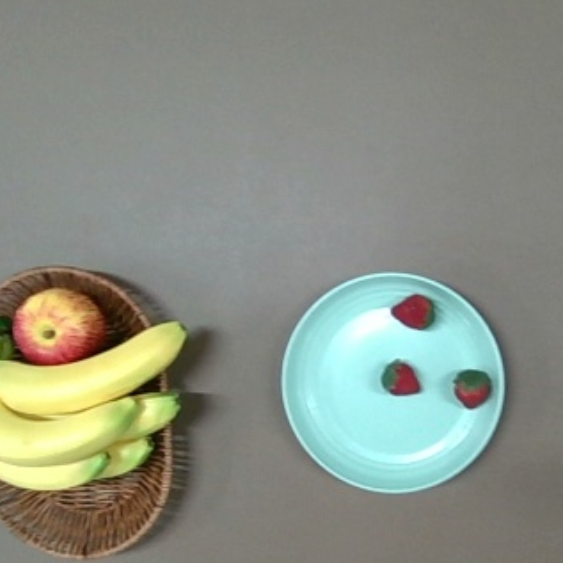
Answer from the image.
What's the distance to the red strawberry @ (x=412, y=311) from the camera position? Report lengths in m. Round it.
0.60 meters, roughly.
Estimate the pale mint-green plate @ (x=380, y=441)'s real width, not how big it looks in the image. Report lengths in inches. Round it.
The pale mint-green plate @ (x=380, y=441): about 8 inches.
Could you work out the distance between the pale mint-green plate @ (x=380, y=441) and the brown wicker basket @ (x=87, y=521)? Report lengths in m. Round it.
Roughly 0.30 meters in a straight line.
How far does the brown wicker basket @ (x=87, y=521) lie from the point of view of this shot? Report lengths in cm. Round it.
About 68 centimeters from the camera.
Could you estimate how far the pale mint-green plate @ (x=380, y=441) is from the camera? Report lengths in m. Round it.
Approximately 0.64 meters.
